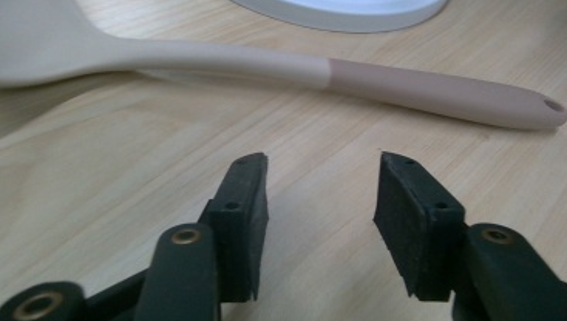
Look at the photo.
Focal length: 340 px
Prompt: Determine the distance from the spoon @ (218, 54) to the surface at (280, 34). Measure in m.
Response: Around 0.048m, point to point.

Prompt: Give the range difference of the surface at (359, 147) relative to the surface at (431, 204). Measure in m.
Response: That's about 0.079m.

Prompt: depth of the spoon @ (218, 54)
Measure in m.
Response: 0.146m or so.

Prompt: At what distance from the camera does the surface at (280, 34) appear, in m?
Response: Estimated at 0.180m.

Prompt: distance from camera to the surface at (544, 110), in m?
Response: I'd say 0.165m.

